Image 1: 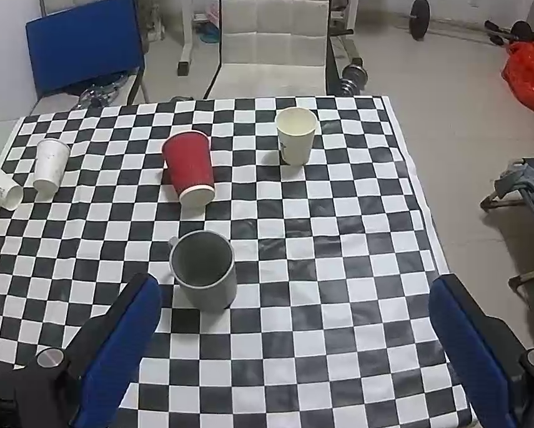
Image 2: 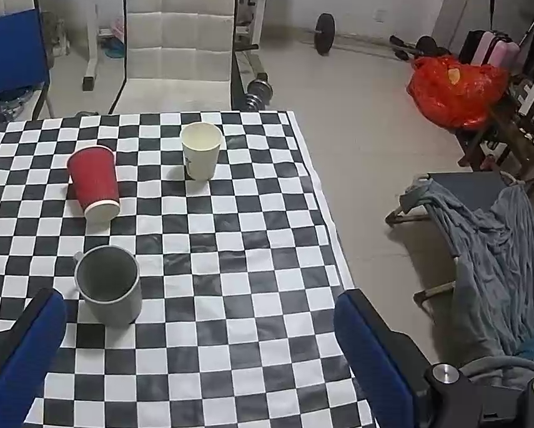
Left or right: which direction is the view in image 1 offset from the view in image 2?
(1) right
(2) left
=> (2)
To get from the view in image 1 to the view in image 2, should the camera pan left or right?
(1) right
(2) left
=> (1)
